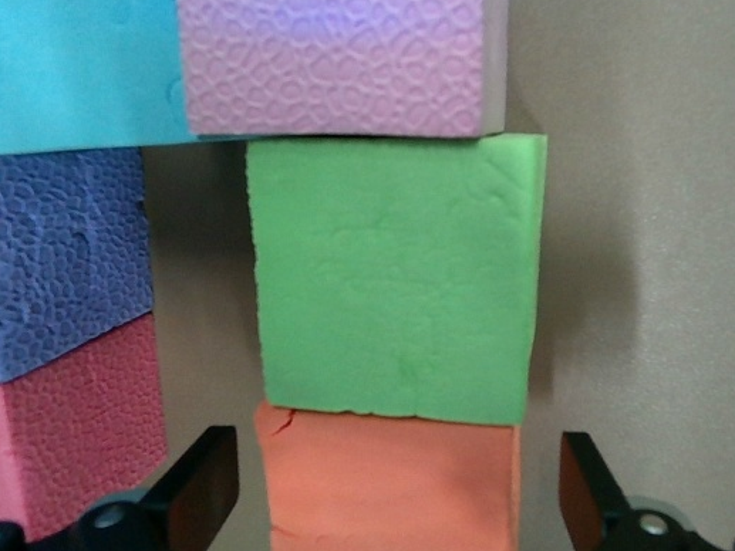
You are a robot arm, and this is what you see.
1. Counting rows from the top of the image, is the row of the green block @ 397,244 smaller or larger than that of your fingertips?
Smaller
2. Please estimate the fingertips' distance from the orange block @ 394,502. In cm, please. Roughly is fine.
Approx. 4 centimeters
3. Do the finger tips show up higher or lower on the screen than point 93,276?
Lower
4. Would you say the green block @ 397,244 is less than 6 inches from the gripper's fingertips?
Yes
